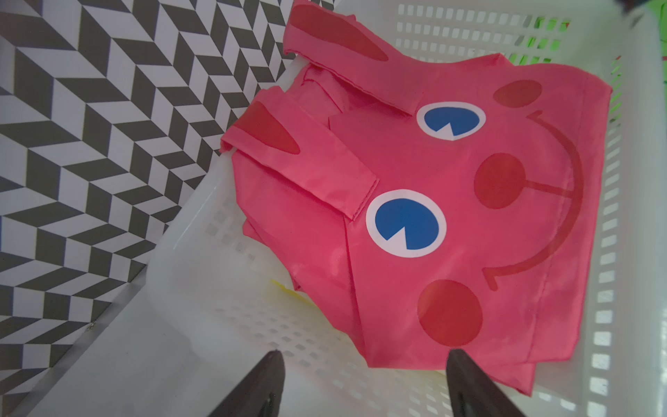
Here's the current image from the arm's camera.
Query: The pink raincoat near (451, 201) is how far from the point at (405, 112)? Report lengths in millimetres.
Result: About 83 millimetres.
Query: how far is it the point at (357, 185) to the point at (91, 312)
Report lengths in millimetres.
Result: The distance is about 331 millimetres.
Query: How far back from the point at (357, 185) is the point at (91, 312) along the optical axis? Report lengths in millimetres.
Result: About 100 millimetres further away.
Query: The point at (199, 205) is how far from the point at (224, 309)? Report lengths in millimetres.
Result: Just about 69 millimetres.
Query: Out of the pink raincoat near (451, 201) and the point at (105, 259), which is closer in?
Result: It's the pink raincoat near (451, 201).
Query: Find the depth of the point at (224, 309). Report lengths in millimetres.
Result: Roughly 160 millimetres.
